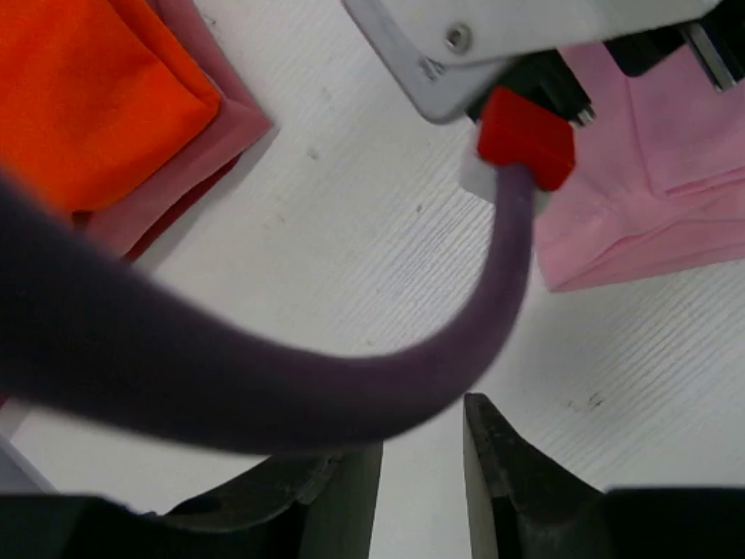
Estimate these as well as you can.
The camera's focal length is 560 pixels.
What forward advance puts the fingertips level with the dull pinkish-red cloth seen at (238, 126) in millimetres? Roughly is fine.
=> 165
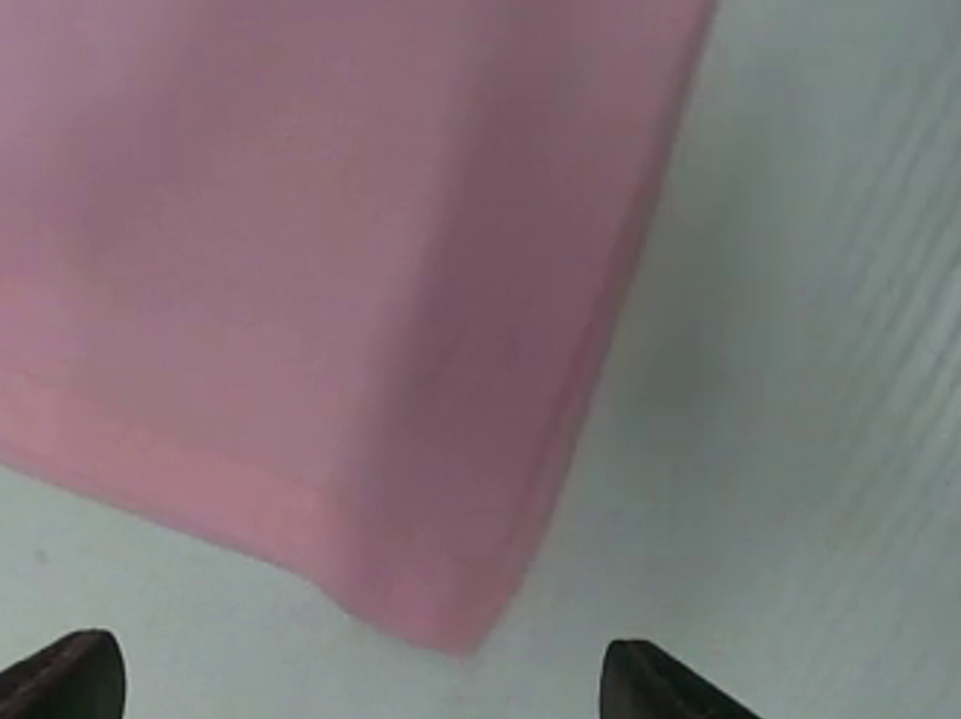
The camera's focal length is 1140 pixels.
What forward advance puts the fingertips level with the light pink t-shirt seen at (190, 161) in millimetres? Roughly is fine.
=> 94
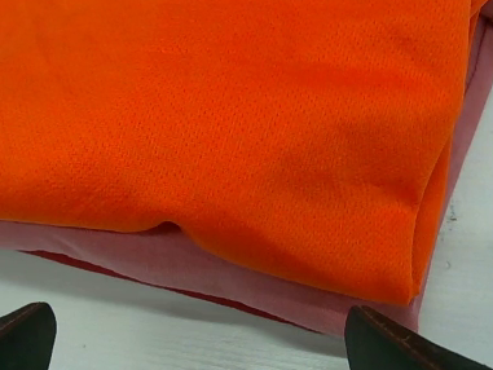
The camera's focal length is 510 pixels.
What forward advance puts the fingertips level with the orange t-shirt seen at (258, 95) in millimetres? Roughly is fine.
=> 48
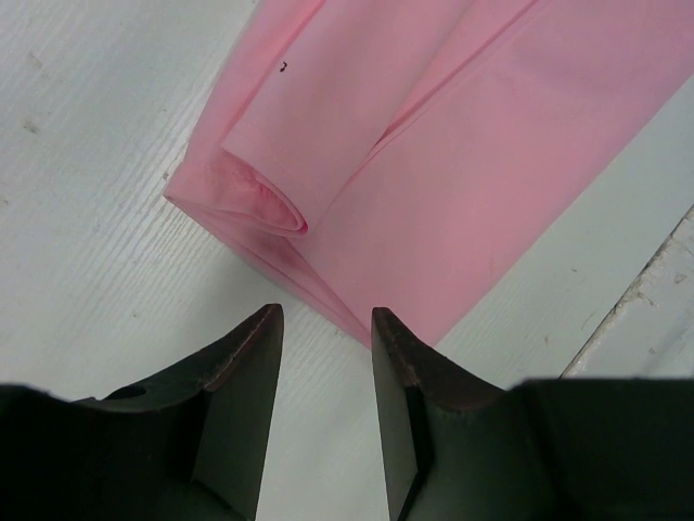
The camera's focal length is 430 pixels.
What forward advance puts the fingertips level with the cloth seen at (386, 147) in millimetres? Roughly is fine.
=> 113
